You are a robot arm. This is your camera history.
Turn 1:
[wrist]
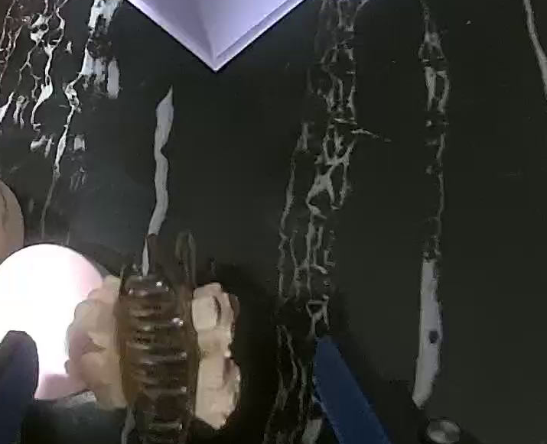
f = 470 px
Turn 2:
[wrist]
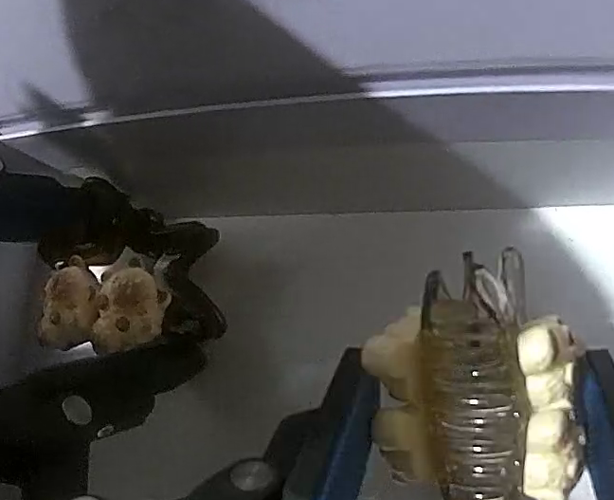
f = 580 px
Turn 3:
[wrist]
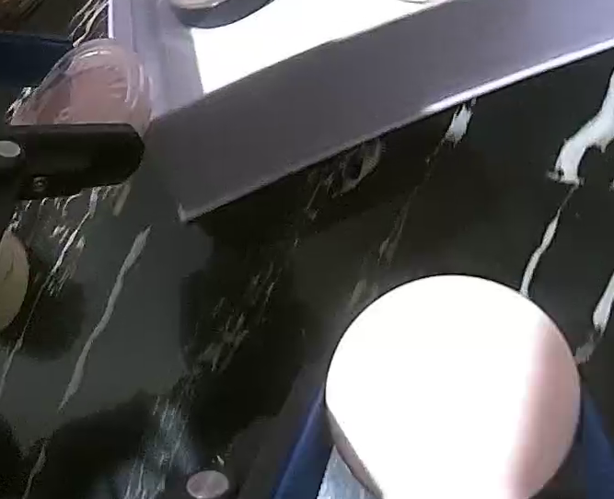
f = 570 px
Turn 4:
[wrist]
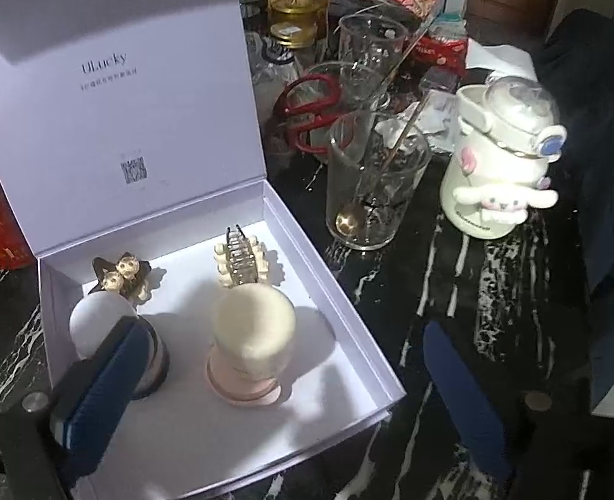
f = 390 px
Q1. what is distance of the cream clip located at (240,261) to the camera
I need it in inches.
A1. 12.6 inches

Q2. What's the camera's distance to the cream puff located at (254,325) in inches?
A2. 9.1 inches

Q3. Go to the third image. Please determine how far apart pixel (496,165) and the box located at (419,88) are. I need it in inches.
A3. 1.7 inches

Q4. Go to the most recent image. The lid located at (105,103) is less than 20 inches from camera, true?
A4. yes

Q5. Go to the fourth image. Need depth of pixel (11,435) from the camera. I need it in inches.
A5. 2.4 inches

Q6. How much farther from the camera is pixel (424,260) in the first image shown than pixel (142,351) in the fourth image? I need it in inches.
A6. 1.8 inches

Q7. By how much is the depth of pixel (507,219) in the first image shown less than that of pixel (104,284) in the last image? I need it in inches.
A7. 5.2 inches

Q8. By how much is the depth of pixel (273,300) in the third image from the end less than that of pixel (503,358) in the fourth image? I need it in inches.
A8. 5.9 inches

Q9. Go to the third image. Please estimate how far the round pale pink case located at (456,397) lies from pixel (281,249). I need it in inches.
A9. 5.2 inches

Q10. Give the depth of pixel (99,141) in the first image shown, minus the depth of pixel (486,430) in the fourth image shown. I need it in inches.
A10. 3.5 inches

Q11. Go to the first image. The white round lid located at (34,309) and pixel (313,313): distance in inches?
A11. 3.5 inches

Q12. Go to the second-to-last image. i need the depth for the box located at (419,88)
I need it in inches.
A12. 8.5 inches

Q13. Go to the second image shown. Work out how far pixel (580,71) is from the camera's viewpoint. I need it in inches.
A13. 4.0 inches

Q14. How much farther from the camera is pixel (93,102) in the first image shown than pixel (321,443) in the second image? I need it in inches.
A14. 3.4 inches

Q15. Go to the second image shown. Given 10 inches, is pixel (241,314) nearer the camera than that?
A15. yes

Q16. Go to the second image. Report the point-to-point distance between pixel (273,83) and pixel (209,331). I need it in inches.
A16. 2.6 inches

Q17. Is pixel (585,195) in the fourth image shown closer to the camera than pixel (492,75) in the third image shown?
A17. no

